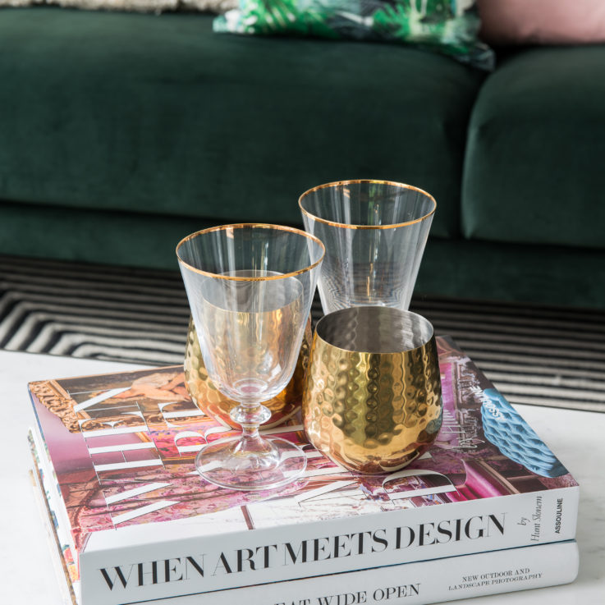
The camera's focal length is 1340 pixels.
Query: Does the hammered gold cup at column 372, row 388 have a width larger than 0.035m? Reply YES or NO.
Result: YES
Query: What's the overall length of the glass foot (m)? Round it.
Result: 0.07m
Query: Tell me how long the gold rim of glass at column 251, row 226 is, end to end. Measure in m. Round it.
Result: 0.09m
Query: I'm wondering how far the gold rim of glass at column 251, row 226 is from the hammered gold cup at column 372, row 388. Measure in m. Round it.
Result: 0.13m
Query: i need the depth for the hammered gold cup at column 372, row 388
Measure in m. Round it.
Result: 0.78m
